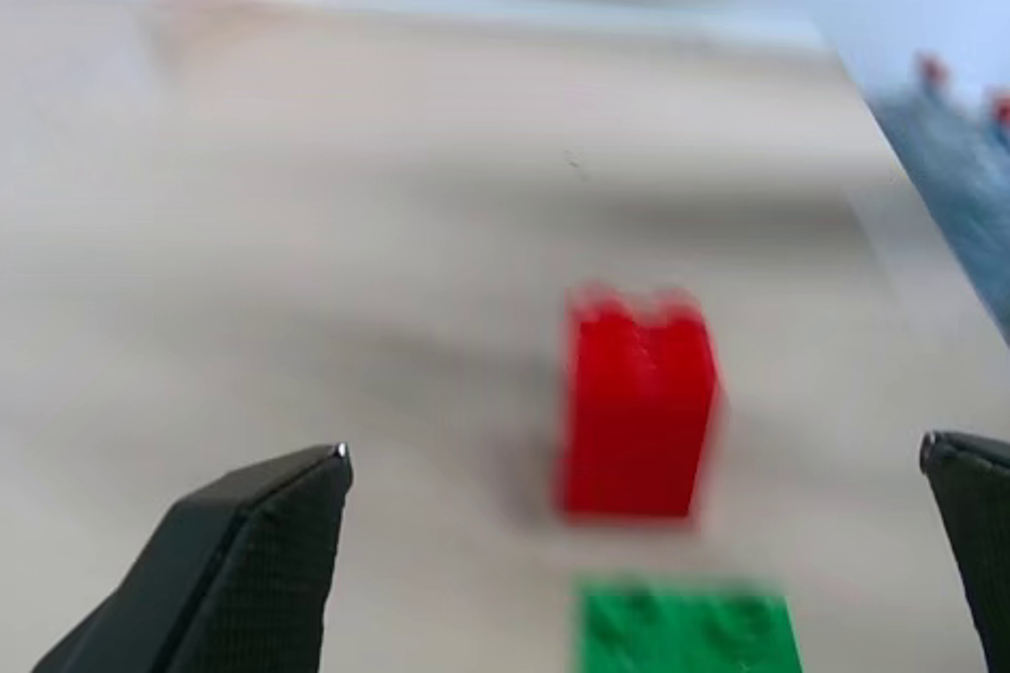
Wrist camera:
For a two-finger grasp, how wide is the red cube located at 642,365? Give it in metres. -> 0.029 m
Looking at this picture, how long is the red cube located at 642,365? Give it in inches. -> 1.8 in
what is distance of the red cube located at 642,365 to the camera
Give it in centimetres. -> 17.4 cm
